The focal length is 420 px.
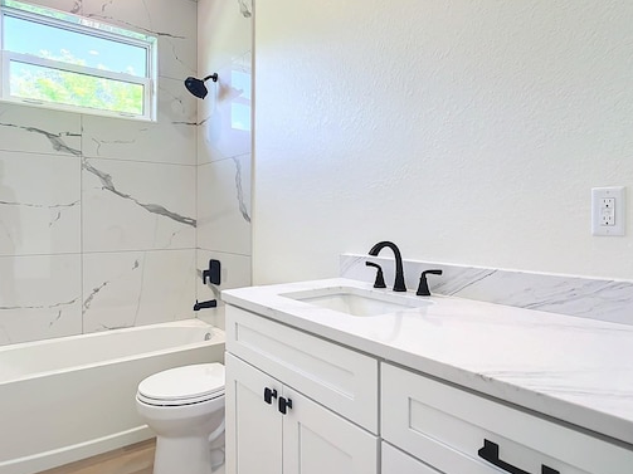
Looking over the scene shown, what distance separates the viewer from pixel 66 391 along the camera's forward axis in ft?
7.14

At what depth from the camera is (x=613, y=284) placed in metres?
0.99

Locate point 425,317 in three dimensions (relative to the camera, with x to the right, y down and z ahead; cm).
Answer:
(29, 21, 109)

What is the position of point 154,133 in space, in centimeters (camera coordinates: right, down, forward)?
(-111, -71, 293)

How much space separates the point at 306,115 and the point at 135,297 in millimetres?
1767

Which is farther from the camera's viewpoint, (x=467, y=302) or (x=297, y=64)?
(x=297, y=64)

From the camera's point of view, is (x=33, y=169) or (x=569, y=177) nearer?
(x=569, y=177)

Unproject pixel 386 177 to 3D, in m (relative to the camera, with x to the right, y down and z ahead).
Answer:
(0.27, -0.23, 1.59)

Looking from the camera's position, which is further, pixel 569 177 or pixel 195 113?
pixel 195 113

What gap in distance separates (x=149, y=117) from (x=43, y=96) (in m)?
0.60

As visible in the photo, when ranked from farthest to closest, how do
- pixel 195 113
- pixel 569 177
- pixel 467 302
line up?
pixel 195 113 → pixel 467 302 → pixel 569 177

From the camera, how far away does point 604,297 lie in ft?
3.28

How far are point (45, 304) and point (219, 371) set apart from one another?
1.29 meters

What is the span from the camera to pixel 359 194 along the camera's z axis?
172 cm

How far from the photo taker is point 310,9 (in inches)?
77.3

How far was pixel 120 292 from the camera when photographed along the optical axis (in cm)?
286

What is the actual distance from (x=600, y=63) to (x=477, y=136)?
37cm

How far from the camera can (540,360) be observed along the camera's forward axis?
0.75 m

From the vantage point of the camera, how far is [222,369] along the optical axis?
2104 millimetres

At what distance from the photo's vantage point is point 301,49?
2.03 meters

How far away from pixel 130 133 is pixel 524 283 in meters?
2.60

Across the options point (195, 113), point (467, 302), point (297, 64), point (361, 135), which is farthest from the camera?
point (195, 113)

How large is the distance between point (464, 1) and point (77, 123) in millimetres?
2374
